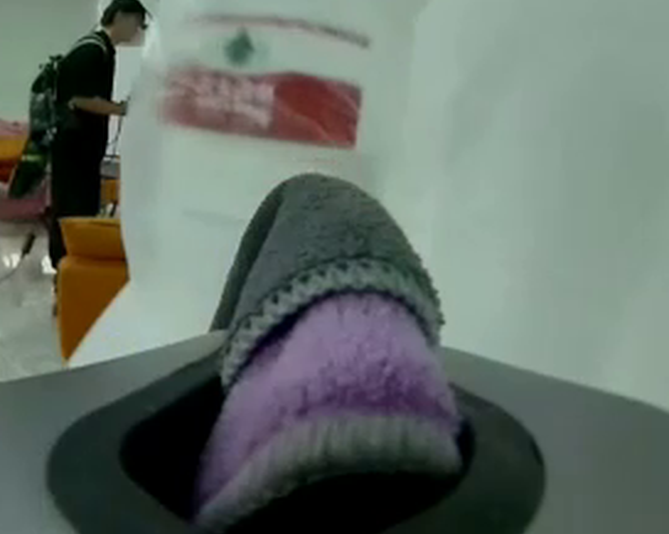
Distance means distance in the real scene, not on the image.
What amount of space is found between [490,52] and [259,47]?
15.11 inches

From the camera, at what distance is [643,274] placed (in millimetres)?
332

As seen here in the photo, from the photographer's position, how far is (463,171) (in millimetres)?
539

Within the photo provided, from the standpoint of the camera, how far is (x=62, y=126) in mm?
1391

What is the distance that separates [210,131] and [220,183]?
44 mm

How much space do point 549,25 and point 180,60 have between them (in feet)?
1.47

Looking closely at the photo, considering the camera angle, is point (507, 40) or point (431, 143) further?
point (431, 143)

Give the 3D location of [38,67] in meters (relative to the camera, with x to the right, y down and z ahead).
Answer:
(-2.665, -1.562, 2.389)

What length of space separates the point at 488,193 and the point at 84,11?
3.68 m

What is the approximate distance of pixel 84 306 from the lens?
115.7 centimetres

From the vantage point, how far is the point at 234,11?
246mm

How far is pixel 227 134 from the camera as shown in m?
0.28

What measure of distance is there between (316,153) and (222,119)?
0.273 feet

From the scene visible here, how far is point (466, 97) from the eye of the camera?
51.3 cm

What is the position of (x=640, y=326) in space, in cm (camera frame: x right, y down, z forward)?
(30.9, 8.1, 33.9)

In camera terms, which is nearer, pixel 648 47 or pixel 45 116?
pixel 648 47

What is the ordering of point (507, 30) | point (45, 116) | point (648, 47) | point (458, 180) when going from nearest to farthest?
point (648, 47)
point (507, 30)
point (458, 180)
point (45, 116)

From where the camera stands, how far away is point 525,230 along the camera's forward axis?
0.46m

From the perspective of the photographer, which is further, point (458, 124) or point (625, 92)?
point (458, 124)

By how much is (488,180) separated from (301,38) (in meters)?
0.35

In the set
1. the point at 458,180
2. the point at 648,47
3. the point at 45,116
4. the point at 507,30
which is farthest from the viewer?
the point at 45,116

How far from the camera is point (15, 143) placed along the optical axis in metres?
2.16

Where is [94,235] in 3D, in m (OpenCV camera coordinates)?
(-0.778, -0.063, 1.097)
